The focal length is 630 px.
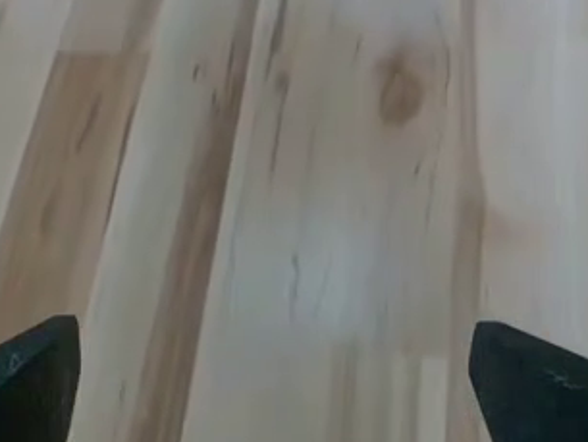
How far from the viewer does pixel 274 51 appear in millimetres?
279

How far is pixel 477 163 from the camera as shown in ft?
0.845

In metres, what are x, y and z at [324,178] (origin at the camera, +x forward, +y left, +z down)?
(0.254, -0.011, -0.017)

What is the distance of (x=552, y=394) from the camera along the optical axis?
0.087 meters

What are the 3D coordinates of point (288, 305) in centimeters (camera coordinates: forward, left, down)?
(23.2, 0.3, 3.1)

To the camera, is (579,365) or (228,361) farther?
(228,361)

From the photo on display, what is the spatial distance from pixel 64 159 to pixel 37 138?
0.017m

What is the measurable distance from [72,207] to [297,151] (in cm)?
9.5

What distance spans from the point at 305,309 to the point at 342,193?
0.050 metres

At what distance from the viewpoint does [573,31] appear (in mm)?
284

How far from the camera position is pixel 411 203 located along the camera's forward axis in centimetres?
25.0

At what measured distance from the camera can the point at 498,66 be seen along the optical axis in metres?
0.276

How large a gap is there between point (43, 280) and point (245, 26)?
0.143 meters

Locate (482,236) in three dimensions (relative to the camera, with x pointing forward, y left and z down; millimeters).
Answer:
(245, -70, 6)

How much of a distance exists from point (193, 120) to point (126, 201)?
0.150 feet

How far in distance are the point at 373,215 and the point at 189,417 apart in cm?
10.3

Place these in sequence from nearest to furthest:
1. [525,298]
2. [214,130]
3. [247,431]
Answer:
1. [247,431]
2. [525,298]
3. [214,130]

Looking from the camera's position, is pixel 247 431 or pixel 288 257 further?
pixel 288 257

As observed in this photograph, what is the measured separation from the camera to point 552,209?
25.0 cm

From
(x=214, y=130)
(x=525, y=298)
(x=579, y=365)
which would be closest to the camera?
(x=579, y=365)

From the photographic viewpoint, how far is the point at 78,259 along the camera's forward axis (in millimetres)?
237

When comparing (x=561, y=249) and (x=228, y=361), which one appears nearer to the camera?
(x=228, y=361)

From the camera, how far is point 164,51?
0.278 m
